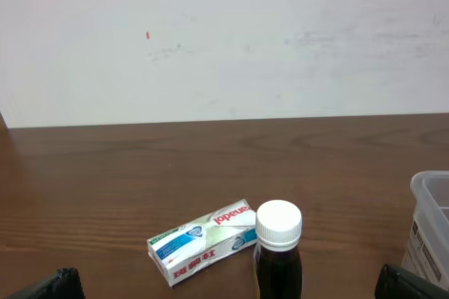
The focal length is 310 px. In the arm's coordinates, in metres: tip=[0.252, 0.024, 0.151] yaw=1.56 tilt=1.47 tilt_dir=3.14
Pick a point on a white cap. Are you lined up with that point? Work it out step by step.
White cap: at (279, 215)
Spot straight below the gripper: below the image
Error right in the image ~ 0.035 m
Error up in the image ~ 0.089 m
Image right, in the arm's axes = (cos(yaw), sin(yaw)) = (cos(1.56), sin(1.56)) = (0.011, 1.000)
Image up, in the arm's axes = (-sin(yaw), cos(yaw)) = (-1.000, 0.011)
Move = error right * image right + error up * image up = 0.035 * (0.011, 1.000) + 0.089 * (-1.000, 0.011) = (-0.089, 0.036) m
New position = tip + move = (0.252, 0.024) + (-0.089, 0.036) = (0.163, 0.060) m
Distance to move = sqrt((-0.089)**2 + 0.036**2) = 0.096 m
Lined up (within 0.02 m)? 0.096 >= 0.02, so no
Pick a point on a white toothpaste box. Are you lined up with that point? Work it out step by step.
White toothpaste box: at (193, 246)
Spot straight below the gripper: below the image
Error right in the image ~ -0.033 m
Error up in the image ~ 0.147 m
Image right, in the arm's axes = (cos(yaw), sin(yaw)) = (cos(1.56), sin(1.56)) = (0.011, 1.000)
Image up, in the arm's axes = (-sin(yaw), cos(yaw)) = (-1.000, 0.011)
Move = error right * image right + error up * image up = -0.033 * (0.011, 1.000) + 0.147 * (-1.000, 0.011) = (-0.147, -0.031) m
New position = tip + move = (0.252, 0.024) + (-0.147, -0.031) = (0.105, -0.007) m
Distance to move = sqrt((-0.147)**2 + (-0.031)**2) = 0.150 m
Lined up (within 0.02 m)? 0.150 >= 0.02, so no
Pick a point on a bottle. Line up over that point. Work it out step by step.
Bottle: at (277, 263)
Spot straight below the gripper: below the image
Error right in the image ~ 0.033 m
Error up in the image ~ 0.075 m
Image right, in the arm's axes = (cos(yaw), sin(yaw)) = (cos(1.56), sin(1.56)) = (0.011, 1.000)
Image up, in the arm's axes = (-sin(yaw), cos(yaw)) = (-1.000, 0.011)
Move = error right * image right + error up * image up = 0.033 * (0.011, 1.000) + 0.075 * (-1.000, 0.011) = (-0.075, 0.034) m
New position = tip + move = (0.252, 0.024) + (-0.075, 0.034) = (0.177, 0.058) m
Distance to move = sqrt((-0.075)**2 + 0.034**2) = 0.082 m
Lined up before the move (within 0.02 m)? 0.082 >= 0.02, so no
